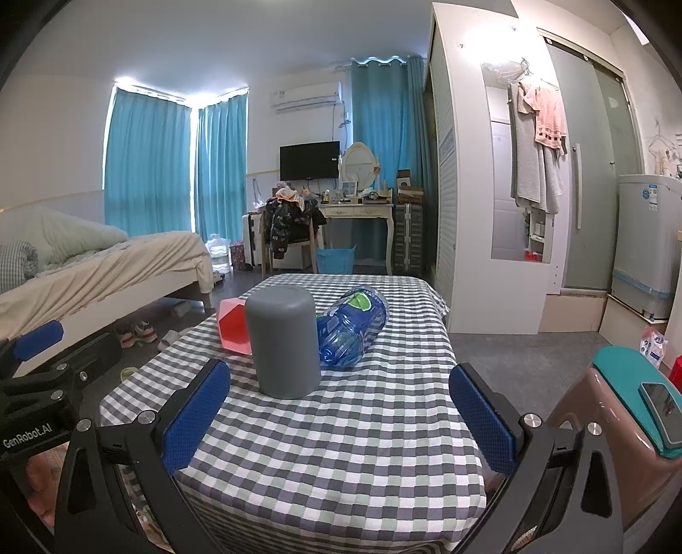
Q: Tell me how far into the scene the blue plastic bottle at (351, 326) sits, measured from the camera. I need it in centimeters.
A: Approximately 27.6 centimeters.
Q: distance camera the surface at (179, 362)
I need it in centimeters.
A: That's 29.1 centimeters.
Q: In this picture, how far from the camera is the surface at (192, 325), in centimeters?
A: It's about 151.6 centimeters away.
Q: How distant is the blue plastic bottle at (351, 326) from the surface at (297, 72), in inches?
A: Around 139.6 inches, point to point.
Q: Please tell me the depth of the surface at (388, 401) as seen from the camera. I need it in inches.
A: The camera is 9.1 inches from the surface at (388, 401).
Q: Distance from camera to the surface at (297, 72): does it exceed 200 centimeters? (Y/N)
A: Y
